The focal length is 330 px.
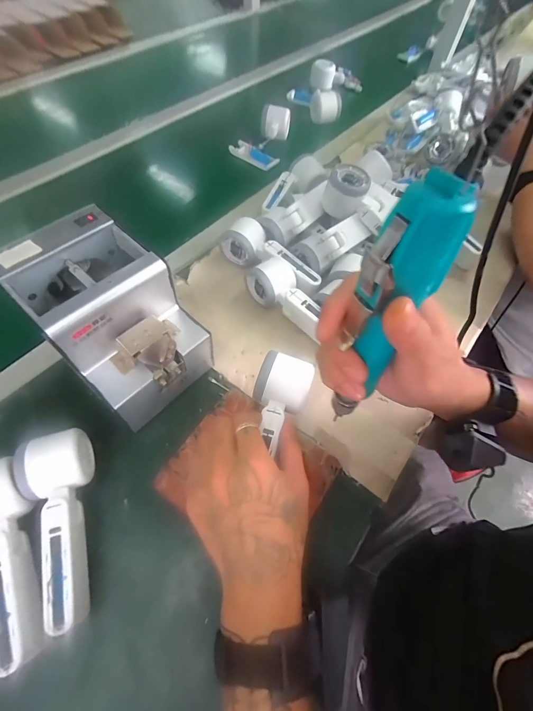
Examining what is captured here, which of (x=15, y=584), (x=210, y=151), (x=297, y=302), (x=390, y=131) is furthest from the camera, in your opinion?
(x=210, y=151)

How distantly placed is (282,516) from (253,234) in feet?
1.263

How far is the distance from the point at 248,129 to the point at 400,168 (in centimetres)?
53.9

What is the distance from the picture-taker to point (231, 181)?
1171 millimetres

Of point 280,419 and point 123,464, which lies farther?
point 123,464

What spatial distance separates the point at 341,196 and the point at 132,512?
46.1 centimetres

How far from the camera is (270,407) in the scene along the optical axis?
32.7 cm

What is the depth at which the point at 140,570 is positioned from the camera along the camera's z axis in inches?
12.58

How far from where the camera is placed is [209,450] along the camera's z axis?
0.276 metres

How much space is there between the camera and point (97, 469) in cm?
34.7

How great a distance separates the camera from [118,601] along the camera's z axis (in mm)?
305

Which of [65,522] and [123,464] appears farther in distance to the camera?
[123,464]

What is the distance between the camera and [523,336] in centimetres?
61.1

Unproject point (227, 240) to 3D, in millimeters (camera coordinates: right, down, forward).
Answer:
(-58, -170, 494)

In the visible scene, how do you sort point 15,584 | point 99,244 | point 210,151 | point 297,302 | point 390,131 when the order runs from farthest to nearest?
1. point 210,151
2. point 390,131
3. point 297,302
4. point 99,244
5. point 15,584

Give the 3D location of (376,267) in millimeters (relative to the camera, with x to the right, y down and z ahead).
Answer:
(57, -45, 172)

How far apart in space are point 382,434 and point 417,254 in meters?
0.279

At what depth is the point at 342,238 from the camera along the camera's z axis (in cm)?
45.3

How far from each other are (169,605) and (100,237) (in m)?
0.365

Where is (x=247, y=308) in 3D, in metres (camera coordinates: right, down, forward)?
(-0.027, -0.066, 0.470)

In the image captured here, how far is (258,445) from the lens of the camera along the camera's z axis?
10.43 inches

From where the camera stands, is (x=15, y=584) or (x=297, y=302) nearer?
(x=15, y=584)

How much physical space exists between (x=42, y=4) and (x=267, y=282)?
109.0 centimetres
